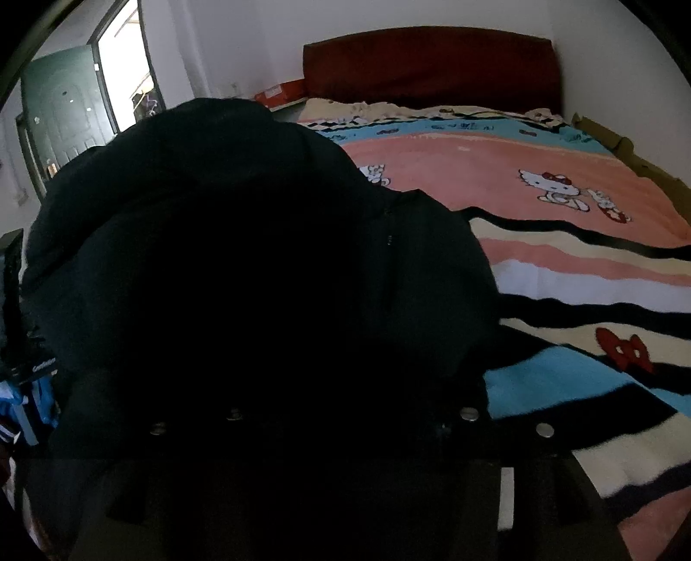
Report the depth value at point [381, 97]. I need it in mm. Tell me briefly.
Answer:
Roughly 1144 mm.
depth from camera for point [427, 137]
I need it in mm. Tell me briefly.
Answer:
Depth: 717 mm.
If you measured from the camera, would point [316, 116] or point [403, 119] be closer? Answer in a sentence.
Answer:
The nearer one is point [403, 119].
How far back from the lens is point [551, 348] (mm)? Answer in a sentence.
Answer:
It's about 158 mm away.
How much is the distance from point [316, 116] to point [418, 127] (mm)? Answer in a sentence.
Answer:
It comes to 655 mm.
Tell me the distance from the viewpoint to point [541, 228]. I need it in mm. Tell me briefly.
Answer:
About 312 mm.
